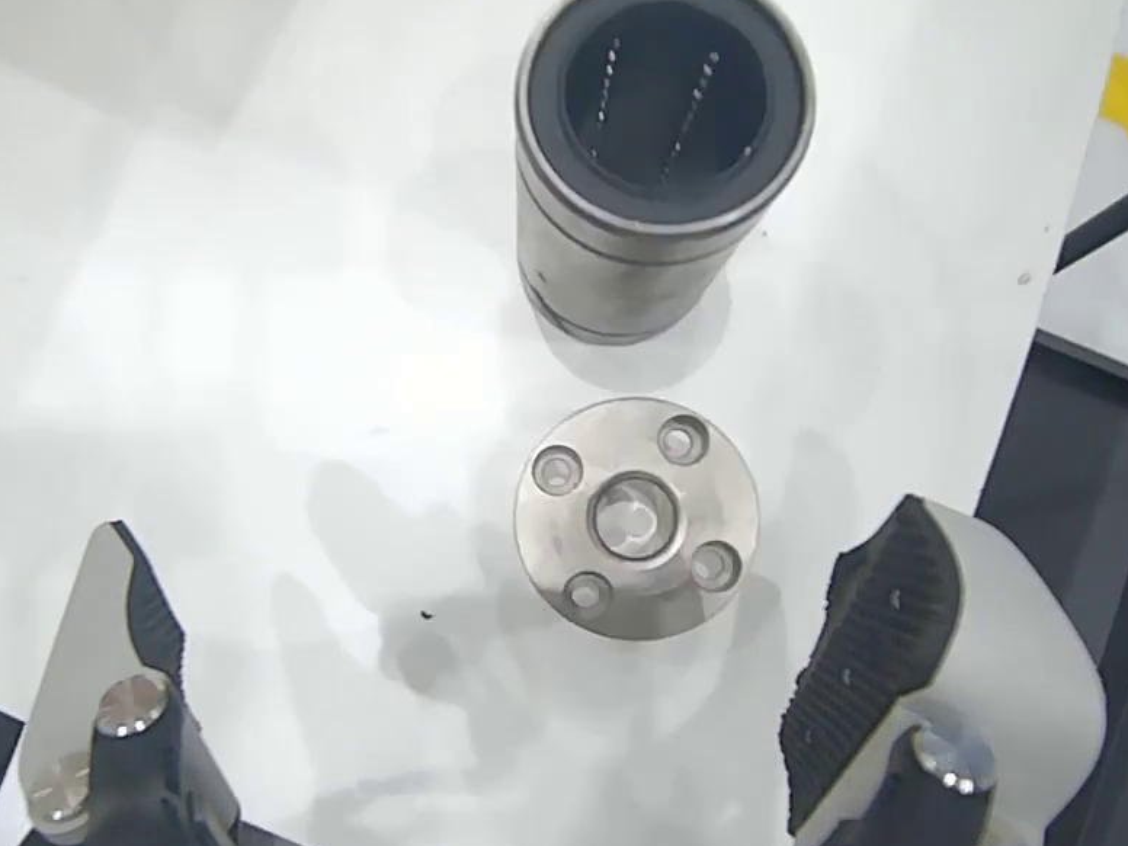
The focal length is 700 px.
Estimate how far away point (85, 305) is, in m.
0.193
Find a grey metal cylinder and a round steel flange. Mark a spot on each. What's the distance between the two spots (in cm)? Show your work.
Grey metal cylinder: pixel (657, 150), depth ≈ 15.1 cm
Round steel flange: pixel (634, 532), depth ≈ 17.5 cm
Offset across the image ≈ 8.6 cm
Depth offset = 17.5 - 15.1 = 2.4 cm
Total distance = √(offset across the image² + depth offset²) = √(8.6² + 2.4²) = 8.9 cm
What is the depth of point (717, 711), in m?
0.183
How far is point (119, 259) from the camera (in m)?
0.193
